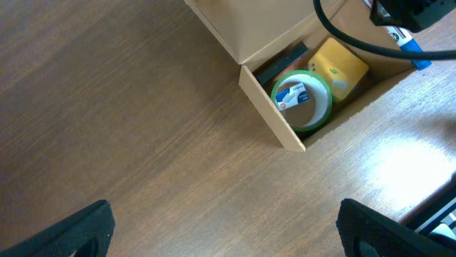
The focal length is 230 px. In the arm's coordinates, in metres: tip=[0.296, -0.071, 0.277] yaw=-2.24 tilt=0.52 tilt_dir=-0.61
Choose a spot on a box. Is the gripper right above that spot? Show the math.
Box: pixel (257, 27)
Going straight down, the gripper lands at: (234, 160)
Offset right in the image ≈ 0.030 m
Offset up in the image ≈ 0.177 m
Image right, in the arm's axes = (cos(yaw), sin(yaw)) = (cos(-2.24), sin(-2.24)) = (-0.620, -0.784)
Image up, in the arm's axes = (-sin(yaw), cos(yaw)) = (0.784, -0.620)
Move = offset right × image right + offset up × image up = 0.030 × (-0.620, -0.784) + 0.177 × (0.784, -0.620) = (0.120, -0.133) m
Goal = tip + move = (0.296, -0.071) + (0.120, -0.133) = (0.416, -0.204) m
Length of the move = √(0.120² + (-0.133)²) = 0.179 m
Lined up (within 0.02 m)? 0.179 ≥ 0.02, so no
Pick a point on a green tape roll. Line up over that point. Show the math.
Green tape roll: pixel (296, 77)
Going straight down, the gripper lands at: (234, 160)
Offset right in the image ≈ 0.093 m
Offset up in the image ≈ 0.128 m
Image right, in the arm's axes = (cos(yaw), sin(yaw)) = (cos(-2.24), sin(-2.24)) = (-0.620, -0.784)
Image up, in the arm's axes = (-sin(yaw), cos(yaw)) = (0.784, -0.620)
Move = offset right × image right + offset up × image up = 0.093 × (-0.620, -0.784) + 0.128 × (0.784, -0.620) = (0.043, -0.152) m
Goal = tip + move = (0.296, -0.071) + (0.043, -0.152) = (0.339, -0.223) m
Length of the move = √(0.043² + (-0.152)²) = 0.158 m
Already lined up (within 0.02 m)? 0.158 ≥ 0.02, so no
